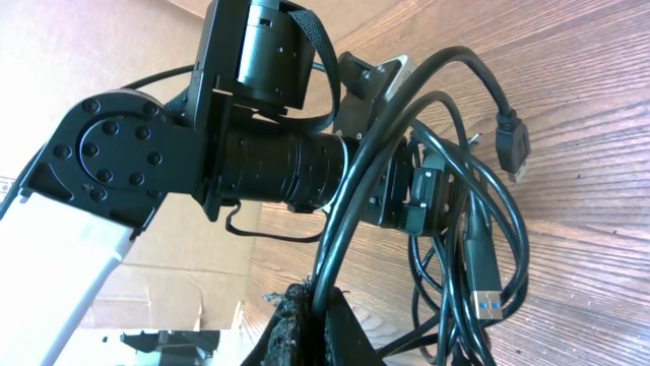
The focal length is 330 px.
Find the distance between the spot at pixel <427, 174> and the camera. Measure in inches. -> Estimated at 8.7 inches.
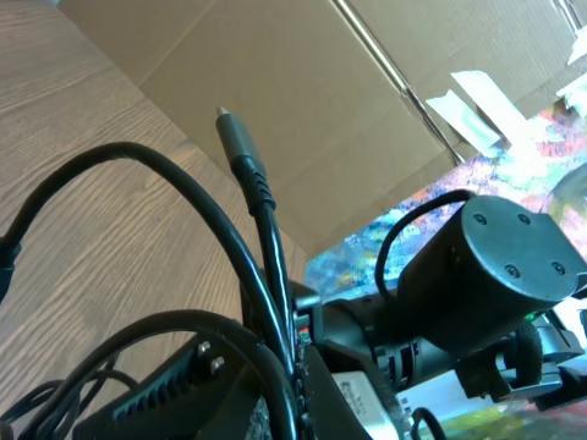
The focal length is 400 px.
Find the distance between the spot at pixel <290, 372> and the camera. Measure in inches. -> Estimated at 3.2 inches.
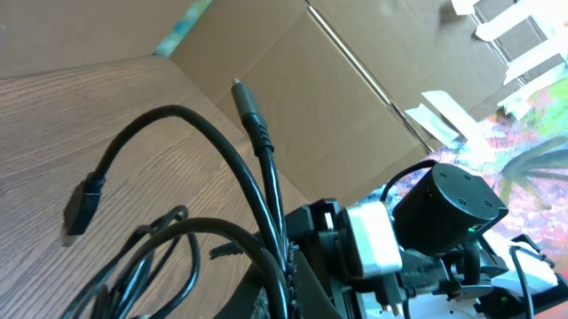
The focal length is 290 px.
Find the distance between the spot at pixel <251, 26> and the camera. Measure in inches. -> Estimated at 34.2 inches.
